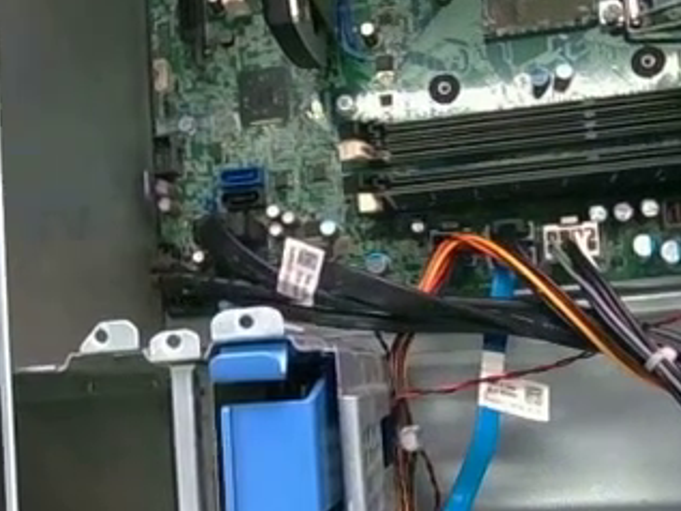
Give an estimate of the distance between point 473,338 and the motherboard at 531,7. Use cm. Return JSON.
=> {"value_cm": 12.8}
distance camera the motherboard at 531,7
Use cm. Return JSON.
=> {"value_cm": 33.4}
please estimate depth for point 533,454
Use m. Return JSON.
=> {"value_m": 0.332}
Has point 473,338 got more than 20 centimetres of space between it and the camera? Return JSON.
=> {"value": true}
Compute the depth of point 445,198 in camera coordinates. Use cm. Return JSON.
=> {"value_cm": 31.2}
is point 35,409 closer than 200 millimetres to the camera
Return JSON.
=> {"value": false}
